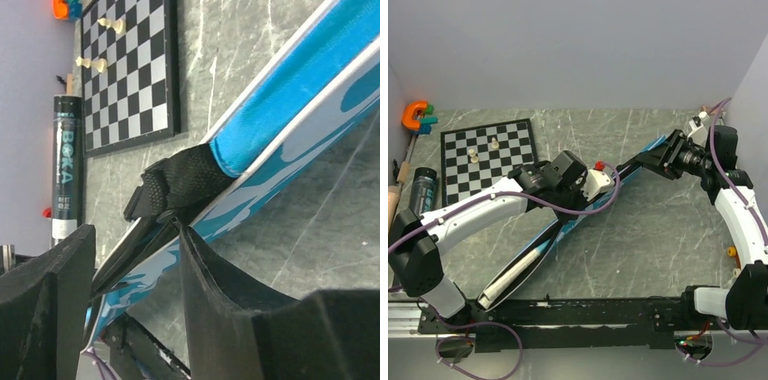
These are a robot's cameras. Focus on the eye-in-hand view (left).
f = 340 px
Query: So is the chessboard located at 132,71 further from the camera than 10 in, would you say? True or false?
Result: True
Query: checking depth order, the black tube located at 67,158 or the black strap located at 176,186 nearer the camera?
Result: The black strap
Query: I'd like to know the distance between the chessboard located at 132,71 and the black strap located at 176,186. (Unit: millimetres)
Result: 458 mm
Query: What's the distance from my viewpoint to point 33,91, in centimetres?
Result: 80.7 cm
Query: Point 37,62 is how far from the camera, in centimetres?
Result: 80.1 cm
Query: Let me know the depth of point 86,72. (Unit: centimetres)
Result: 69.9 cm
